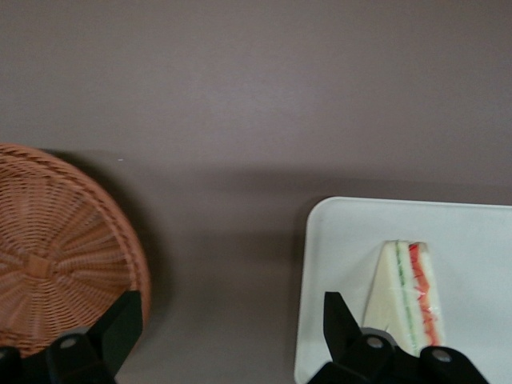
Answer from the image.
1. How far ahead of your fingertips is the sandwich located at 406,292, counting only the way the gripper faces? (Unit: mm) Digits only.
154
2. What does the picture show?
A robot gripper's black fingers are over a grey surface holding a woven basket and a white tray with a wedge of sandwich on it.
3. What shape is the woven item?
It is round, though only part of it is in view.
4. How far would my fingertips travel in a straight line to get to the basket located at 59,248? (Unit: mm) Digits only.
300
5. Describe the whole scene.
A plain grey surface fills most of the view, with a reddish-brown wicker basket at the left edge and a white tray with rounded corners at the lower right. A white-bread sandwich wedge with green and red filling layers sits on the tray. Two black gripper fingers reach in from the bottom of the picture.
